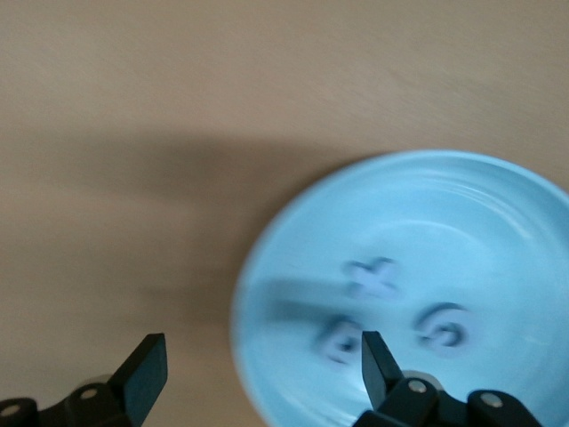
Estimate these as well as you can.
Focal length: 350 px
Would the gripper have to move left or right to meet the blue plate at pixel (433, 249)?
Going by the photo, right.

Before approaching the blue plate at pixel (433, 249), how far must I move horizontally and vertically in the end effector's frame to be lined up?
You'd move 9.2 cm right and 3.7 cm up.

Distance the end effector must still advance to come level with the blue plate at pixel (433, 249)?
Close to 3.0 cm.

